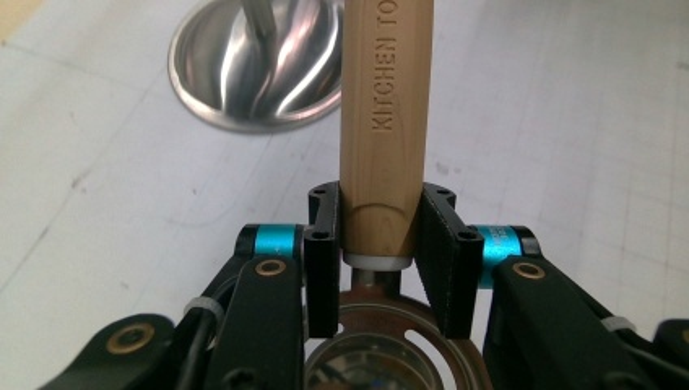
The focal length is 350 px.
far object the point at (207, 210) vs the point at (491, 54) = The point at (491, 54).
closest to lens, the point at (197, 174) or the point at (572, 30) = The point at (197, 174).
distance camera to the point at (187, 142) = 23.6 cm.
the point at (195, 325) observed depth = 6.0 cm.
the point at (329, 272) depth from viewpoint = 7.5 cm.
